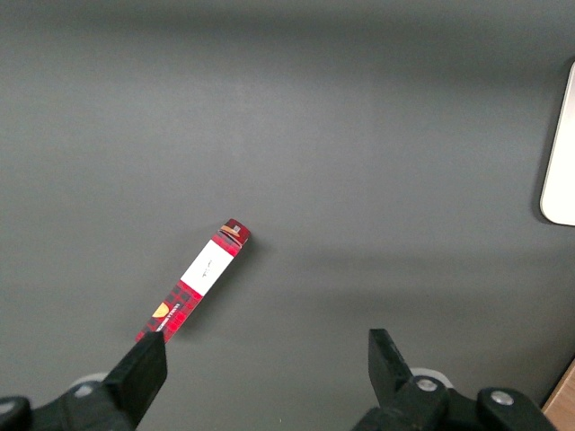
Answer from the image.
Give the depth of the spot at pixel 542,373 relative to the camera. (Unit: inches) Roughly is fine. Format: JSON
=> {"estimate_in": 24}
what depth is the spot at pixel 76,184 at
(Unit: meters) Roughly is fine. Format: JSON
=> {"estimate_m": 0.54}
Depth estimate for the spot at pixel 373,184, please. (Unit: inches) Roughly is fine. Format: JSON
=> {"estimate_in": 21}
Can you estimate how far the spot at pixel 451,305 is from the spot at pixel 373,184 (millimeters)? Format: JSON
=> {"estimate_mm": 244}
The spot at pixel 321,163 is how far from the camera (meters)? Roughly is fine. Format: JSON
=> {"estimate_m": 0.54}
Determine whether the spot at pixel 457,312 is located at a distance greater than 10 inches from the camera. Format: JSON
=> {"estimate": true}
